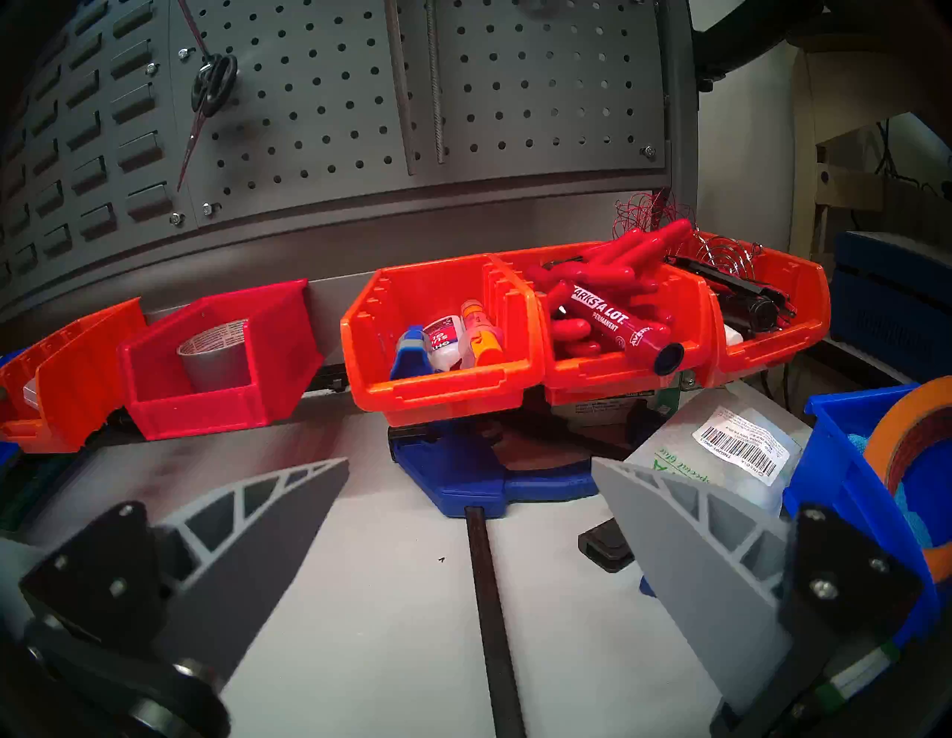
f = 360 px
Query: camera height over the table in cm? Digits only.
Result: 20.6
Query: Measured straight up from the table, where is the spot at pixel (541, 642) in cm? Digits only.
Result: 0.0
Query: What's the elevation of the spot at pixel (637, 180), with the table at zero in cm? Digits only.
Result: 21.2
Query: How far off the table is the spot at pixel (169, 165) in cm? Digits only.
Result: 28.8
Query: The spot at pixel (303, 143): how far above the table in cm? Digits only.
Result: 27.6
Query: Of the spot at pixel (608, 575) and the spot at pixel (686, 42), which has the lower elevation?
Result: spot at pixel (608, 575)
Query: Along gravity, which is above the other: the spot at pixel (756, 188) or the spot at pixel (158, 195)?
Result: spot at pixel (158, 195)
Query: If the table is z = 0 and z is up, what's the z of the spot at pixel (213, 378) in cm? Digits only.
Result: 11.8
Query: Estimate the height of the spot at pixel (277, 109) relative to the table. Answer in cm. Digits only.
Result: 30.9
